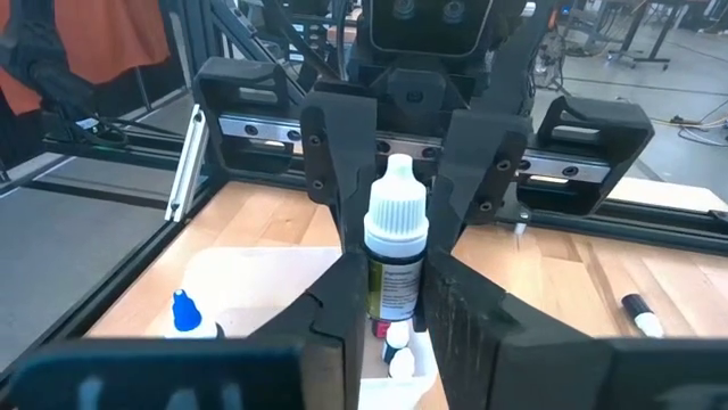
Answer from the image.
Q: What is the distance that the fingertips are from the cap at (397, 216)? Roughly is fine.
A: The fingertips are 22 millimeters from the cap at (397, 216).
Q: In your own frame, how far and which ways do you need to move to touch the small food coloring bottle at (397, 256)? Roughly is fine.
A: 1 millimeter left, 9 millimeters up and 10 millimeters back, relative to the hand.
